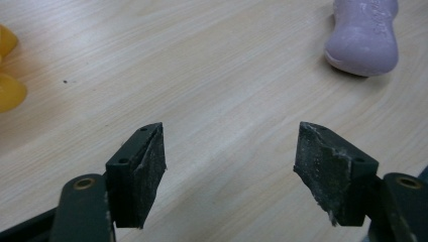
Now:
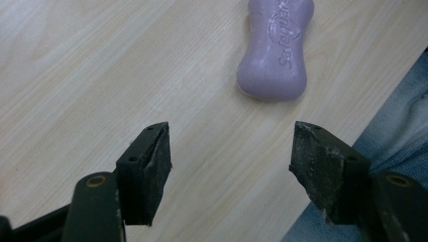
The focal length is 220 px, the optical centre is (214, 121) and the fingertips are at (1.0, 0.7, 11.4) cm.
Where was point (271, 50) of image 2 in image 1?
[365, 22]
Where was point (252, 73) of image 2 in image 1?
[346, 36]
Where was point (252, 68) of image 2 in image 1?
[346, 33]
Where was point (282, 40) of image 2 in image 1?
[375, 17]
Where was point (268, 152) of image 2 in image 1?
[353, 123]
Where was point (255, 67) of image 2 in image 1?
[350, 32]
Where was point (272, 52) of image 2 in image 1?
[366, 23]
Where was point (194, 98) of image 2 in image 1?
[276, 64]
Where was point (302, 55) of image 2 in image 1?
[393, 33]
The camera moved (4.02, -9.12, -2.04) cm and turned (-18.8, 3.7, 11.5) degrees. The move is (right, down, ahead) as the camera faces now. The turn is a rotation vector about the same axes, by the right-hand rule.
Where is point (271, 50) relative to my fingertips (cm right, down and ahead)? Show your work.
Same point in image 1: (365, 22)
Lens distortion: small
Without the rotation = (365, 22) rotated by (18.8, -3.7, -11.5) degrees = (346, -113)
Disparity in y = -113 − 50 = -163 px
Pixels from centre = -113 − 121 = -234 px
Depth = (focal length × move down − pixels from centre × move ahead) / disparity = (220 × (-9.12) − (-234) × (-2.04)) / (-163) = (-2006.4 − 477.36) / (-163) = -2483.76 / (-163) = 15.2 cm
Right of the camera = (x − centre x) × depth / focal length = (271 − 214) × 15.2 / 220 = 3.9 cm
Down from the camera = (y − centre y) × depth / focal length = (50 − 121) × 15.2 / 220 = -4.9 cm
Offset = (right, down, depth) − fingertips = (3.9, -4.9, 15.2) − (1.0, 0.7, 11.4) = (2.9, -5.6, 3.8) cm
Between the fingers? no
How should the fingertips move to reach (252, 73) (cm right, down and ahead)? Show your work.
Same point in image 1: (346, 36)
Lens distortion: small
Without the rotation = (346, 36) rotated by (18.8, -3.7, -11.5) degrees = (324, -88)
Disparity in y = -88 − 73 = -161 px
Pixels from centre = -88 − 121 = -209 px
Depth = (focal length × move down − pixels from centre × move ahead) / disparity = (220 × (-9.12) − (-209) × (-2.04)) / (-161) = (-2006.4 − 426.36) / (-161) = -2432.76 / (-161) = 15.1 cm
Right of the camera = (x − centre x) × depth / focal length = (252 − 214) × 15.1 / 220 = 2.6 cm
Down from the camera = (y − centre y) × depth / focal length = (73 − 121) × 15.1 / 220 = -3.3 cm
Offset = (right, down, depth) − fingertips = (2.6, -3.3, 15.1) − (1.0, 0.7, 11.4) = (1.6, -4.0, 3.7) cm
Between the fingers? no
